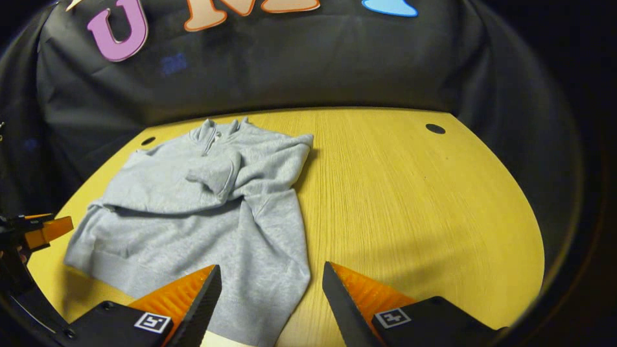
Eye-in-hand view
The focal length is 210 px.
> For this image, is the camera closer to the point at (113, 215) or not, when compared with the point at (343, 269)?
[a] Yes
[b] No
[b] No
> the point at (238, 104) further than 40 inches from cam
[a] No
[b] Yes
[a] No
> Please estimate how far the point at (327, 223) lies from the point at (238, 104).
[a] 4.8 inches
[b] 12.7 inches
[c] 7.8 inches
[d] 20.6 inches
[d] 20.6 inches
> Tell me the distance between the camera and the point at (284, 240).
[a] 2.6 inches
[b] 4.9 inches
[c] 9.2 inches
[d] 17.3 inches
[c] 9.2 inches
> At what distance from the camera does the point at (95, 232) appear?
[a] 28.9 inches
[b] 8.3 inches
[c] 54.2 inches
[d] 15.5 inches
[b] 8.3 inches
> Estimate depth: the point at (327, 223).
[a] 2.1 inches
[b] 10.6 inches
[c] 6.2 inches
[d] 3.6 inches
[b] 10.6 inches
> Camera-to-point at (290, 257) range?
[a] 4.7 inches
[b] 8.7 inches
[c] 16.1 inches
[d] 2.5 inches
[b] 8.7 inches
